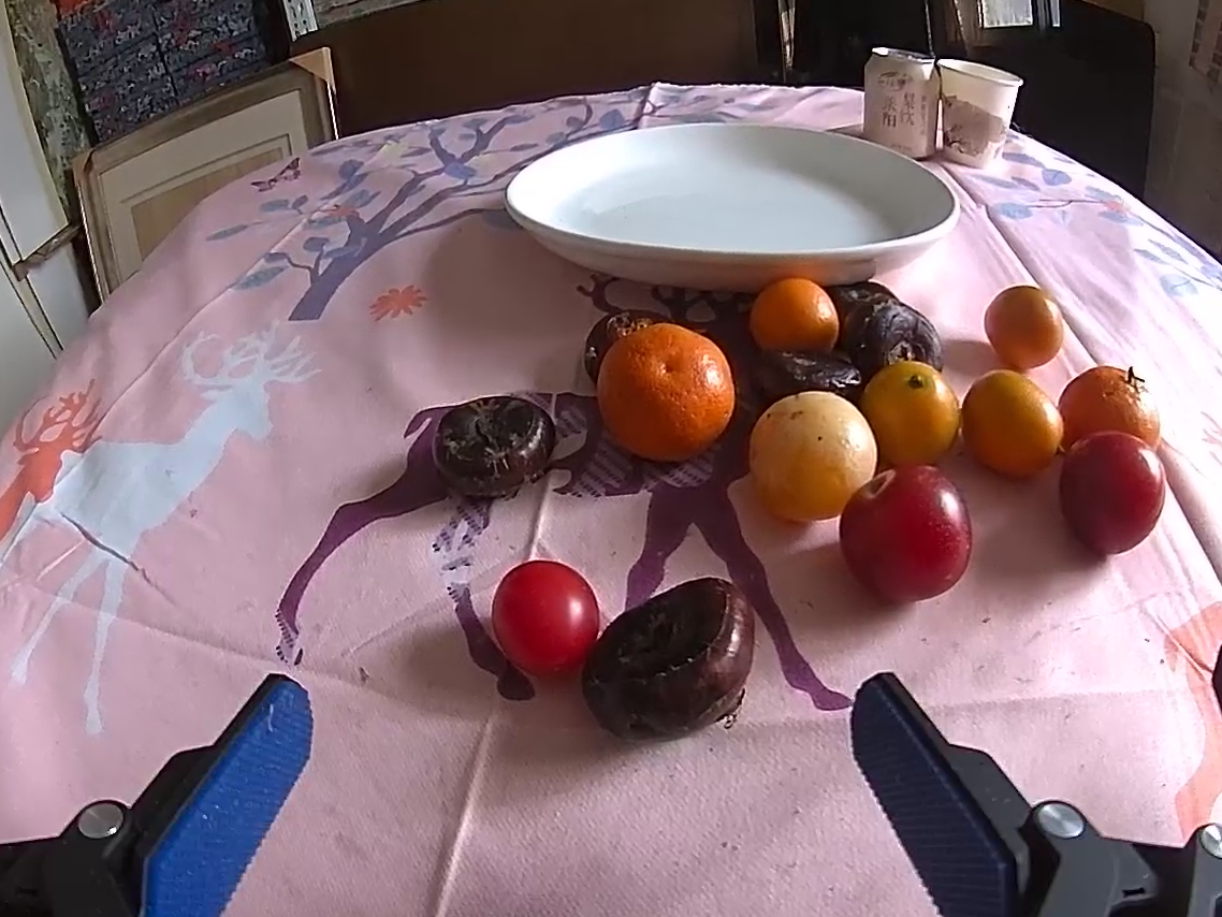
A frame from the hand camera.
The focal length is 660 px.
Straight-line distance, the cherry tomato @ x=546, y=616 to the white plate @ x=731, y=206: 31.0 centimeters.
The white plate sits 37.0 centimeters from the camera.
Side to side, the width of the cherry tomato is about 2.9 centimeters.
